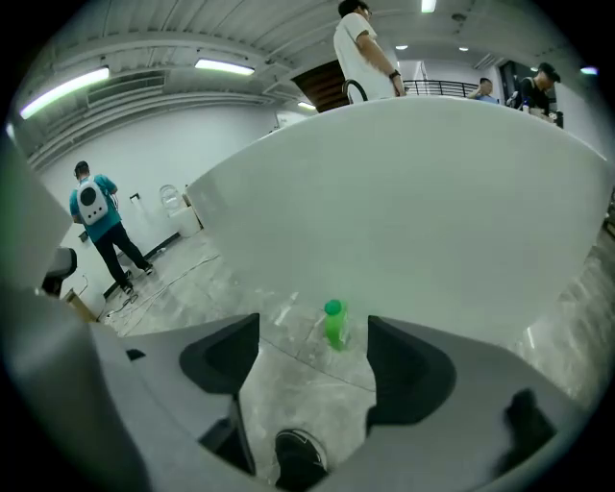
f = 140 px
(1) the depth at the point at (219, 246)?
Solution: It's about 690 mm away.
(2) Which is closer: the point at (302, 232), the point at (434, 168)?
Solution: The point at (434, 168) is nearer.
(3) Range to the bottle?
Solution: About 308 mm from the camera.
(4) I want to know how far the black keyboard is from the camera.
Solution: This image doesn't seem to have a black keyboard in it.
